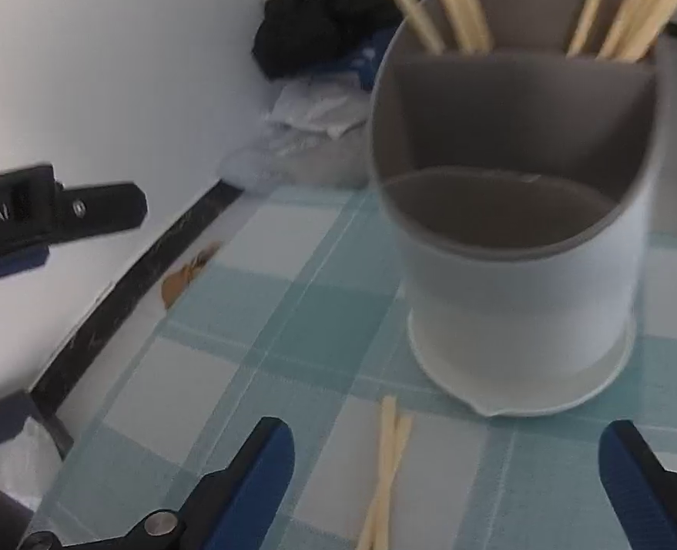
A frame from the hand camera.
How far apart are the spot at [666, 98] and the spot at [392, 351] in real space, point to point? approximately 184 mm
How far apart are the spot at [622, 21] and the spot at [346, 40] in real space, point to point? approximately 1068 mm
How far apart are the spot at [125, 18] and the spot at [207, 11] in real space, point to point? approximately 237 mm
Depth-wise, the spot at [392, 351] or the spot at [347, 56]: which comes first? the spot at [392, 351]
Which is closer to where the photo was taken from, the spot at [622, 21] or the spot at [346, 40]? the spot at [622, 21]
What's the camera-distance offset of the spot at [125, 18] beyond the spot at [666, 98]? approximately 740 mm
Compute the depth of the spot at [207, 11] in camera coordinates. approximately 1028 mm
